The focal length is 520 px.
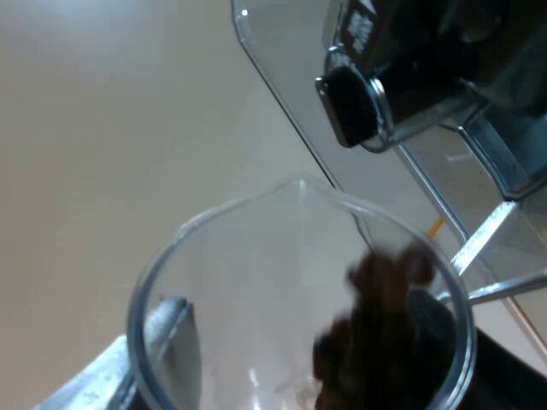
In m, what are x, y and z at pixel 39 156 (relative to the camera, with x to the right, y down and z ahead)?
(-0.189, -0.048, 0.412)

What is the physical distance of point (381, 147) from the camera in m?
0.159

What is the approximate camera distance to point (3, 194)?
396 mm

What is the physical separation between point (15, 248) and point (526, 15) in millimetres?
378

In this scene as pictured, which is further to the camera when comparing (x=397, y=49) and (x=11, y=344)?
(x=11, y=344)

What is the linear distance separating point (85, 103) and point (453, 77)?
0.364 m

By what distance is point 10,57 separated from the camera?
1.399ft

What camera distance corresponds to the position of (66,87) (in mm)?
433

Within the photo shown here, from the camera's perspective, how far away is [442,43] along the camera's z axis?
13.2 centimetres

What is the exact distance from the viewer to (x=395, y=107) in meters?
0.143

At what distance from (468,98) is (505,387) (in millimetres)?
97

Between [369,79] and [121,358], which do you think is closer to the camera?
[121,358]

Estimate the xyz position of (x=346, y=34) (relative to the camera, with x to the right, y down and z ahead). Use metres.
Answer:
(0.018, -0.049, 0.139)

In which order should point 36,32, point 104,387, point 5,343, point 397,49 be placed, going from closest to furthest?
point 104,387, point 397,49, point 5,343, point 36,32

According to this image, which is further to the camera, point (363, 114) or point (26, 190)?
point (26, 190)

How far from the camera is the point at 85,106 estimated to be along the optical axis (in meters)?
0.434

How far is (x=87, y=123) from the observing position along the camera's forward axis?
430 millimetres

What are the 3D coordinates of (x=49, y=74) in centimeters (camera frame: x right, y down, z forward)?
(-19.0, -11.9, 43.2)

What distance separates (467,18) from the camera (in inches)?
4.75

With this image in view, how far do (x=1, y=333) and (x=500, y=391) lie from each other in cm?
37.8

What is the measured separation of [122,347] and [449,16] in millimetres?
102

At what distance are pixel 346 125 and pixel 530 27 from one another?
0.055 meters

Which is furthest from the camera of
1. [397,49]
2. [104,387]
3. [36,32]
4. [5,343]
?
[36,32]
